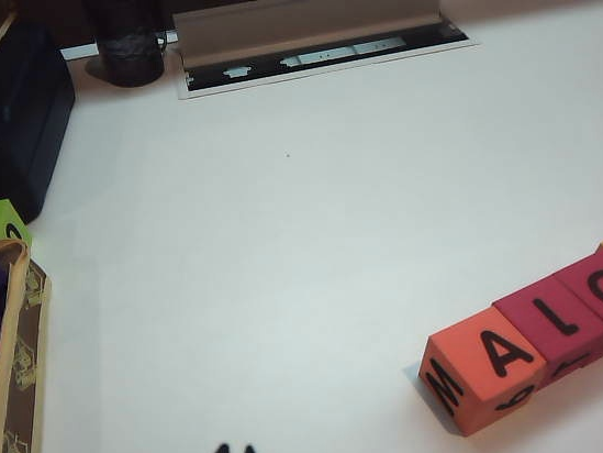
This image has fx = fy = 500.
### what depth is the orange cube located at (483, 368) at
Approximately 29.8 cm

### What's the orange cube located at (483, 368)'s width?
Approximately 6.5 cm

